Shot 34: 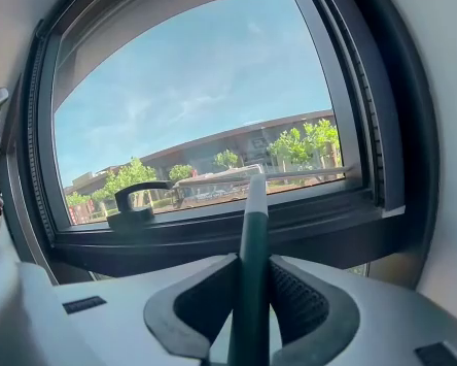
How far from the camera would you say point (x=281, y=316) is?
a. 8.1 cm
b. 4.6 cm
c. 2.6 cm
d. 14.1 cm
a. 8.1 cm
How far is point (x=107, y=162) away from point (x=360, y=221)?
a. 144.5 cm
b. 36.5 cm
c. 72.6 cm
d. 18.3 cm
c. 72.6 cm
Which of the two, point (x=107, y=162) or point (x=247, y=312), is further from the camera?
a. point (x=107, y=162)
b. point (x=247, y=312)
a. point (x=107, y=162)
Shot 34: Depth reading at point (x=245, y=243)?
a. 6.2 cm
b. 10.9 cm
b. 10.9 cm
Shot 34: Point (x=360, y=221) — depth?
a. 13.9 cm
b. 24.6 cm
a. 13.9 cm
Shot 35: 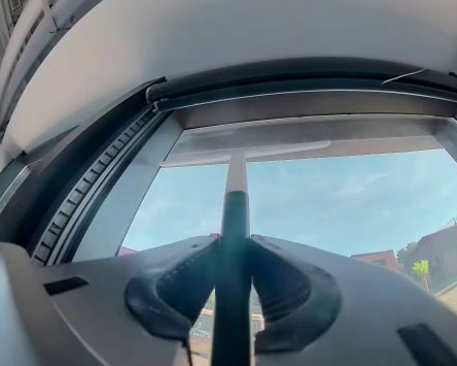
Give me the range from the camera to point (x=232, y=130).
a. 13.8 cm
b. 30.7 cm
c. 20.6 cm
b. 30.7 cm
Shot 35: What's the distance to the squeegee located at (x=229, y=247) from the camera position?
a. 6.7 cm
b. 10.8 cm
b. 10.8 cm
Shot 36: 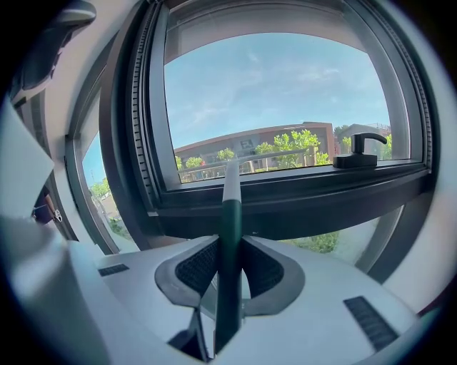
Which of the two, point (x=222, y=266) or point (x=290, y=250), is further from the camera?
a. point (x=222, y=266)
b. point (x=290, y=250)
a. point (x=222, y=266)
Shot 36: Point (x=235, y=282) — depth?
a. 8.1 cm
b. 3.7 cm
a. 8.1 cm
